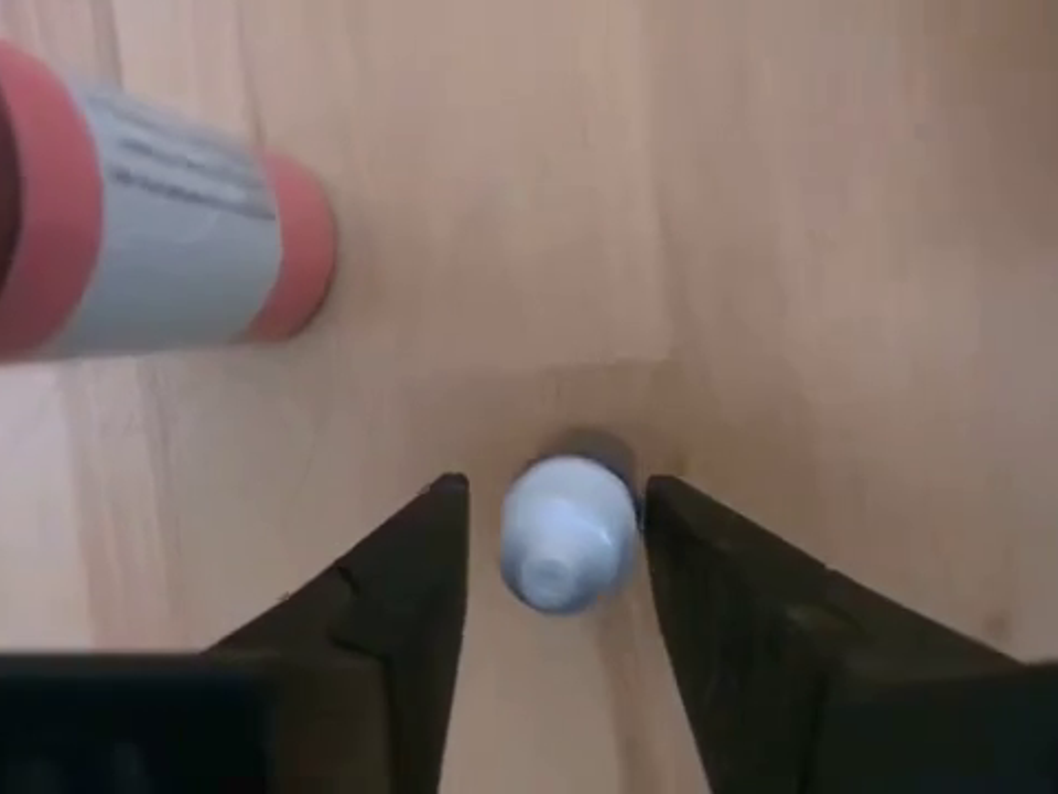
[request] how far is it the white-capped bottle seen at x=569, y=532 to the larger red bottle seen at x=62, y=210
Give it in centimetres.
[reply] 6.6 centimetres
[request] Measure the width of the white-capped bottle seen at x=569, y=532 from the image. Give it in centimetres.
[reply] 1.8 centimetres
